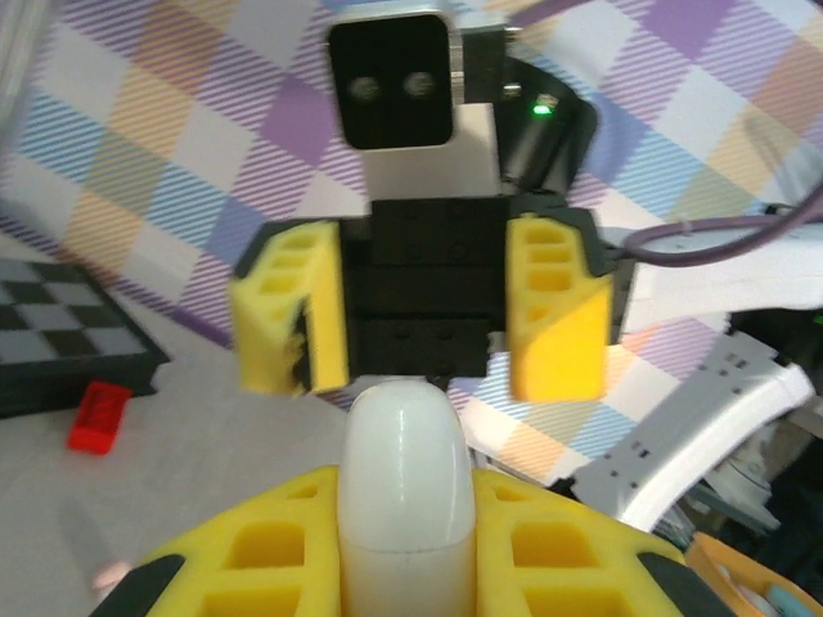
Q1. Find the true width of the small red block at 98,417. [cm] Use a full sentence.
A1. Side to side, the width of the small red block at 98,417 is about 3.2 centimeters.

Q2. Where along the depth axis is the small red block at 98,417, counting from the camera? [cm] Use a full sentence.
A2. From the lens, the small red block at 98,417 is about 40.5 centimeters away.

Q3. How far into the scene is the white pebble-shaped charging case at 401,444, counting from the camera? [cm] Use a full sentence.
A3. The white pebble-shaped charging case at 401,444 sits 7.0 centimeters from the camera.

